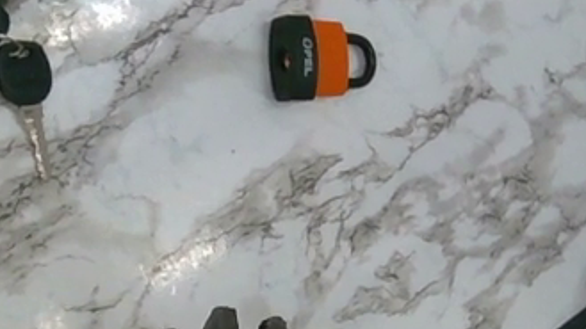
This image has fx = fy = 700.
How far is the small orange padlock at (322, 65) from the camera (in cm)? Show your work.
Actual span ≈ 4.2 cm
Edge pixels: (322, 20), (322, 96)
Span in the image = 96 - 20 = 76 px
Distance = focal length × actual span / span in the image = 700 × 4.2 / 76 = 38.7 cm
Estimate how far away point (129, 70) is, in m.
0.349
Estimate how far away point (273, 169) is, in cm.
40.2
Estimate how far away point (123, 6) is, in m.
0.345
